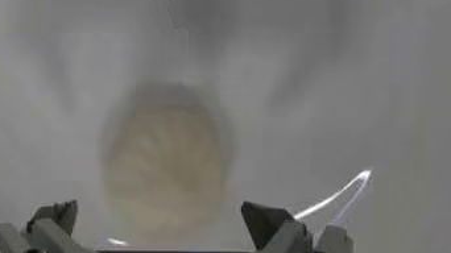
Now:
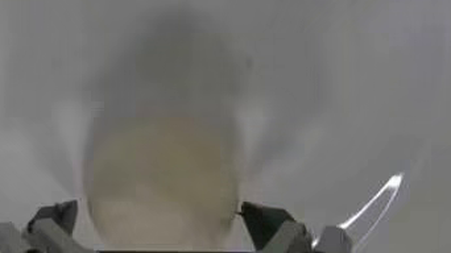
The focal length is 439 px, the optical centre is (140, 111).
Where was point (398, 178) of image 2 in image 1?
[368, 172]
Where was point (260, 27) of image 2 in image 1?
[259, 35]
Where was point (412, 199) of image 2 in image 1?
[378, 195]
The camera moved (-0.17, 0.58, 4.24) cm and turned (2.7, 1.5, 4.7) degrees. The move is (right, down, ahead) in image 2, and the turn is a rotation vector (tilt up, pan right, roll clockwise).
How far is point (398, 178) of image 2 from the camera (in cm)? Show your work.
Same point in image 1: (368, 172)
Lens distortion: small
With the camera's turn undone = (368, 172) rotated by (-2.7, -1.5, -4.7) degrees = (360, 174)
Disparity in x = 360 - 398 = -38 px
Pixels from centre = 360 - 140 = 220 px
Depth = (focal length * move right - pixels from centre * move ahead) / disparity = (439 * (-0.17) - 220 * 4.24) / (-38) = (-74.63 - 932.8) / (-38) = -1007.43 / (-38) = 26.5 cm
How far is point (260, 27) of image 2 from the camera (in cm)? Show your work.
Same point in image 1: (259, 35)
Lens distortion: small
With the camera's turn undone = (259, 35) rotated by (-2.7, -1.5, -4.7) degrees = (240, 48)
Disparity in y = 48 - 27 = 21 px
Pixels from centre = 48 - 111 = -63 px
Depth = (focal length * move down - pixels from centre * move ahead) / disparity = (439 * 0.58 - (-63) * 4.24) / 21 = (254.62 - (-267.12)) / 21 = 521.74 / 21 = 24.8 cm
